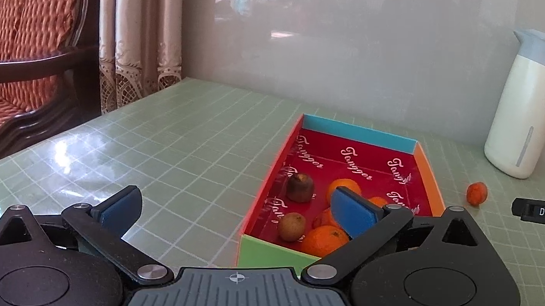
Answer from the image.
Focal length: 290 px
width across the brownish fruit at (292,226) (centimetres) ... 2.4
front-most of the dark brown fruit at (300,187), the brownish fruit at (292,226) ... brownish fruit
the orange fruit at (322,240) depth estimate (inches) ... 7.9
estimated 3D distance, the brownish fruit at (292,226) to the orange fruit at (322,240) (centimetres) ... 3.8
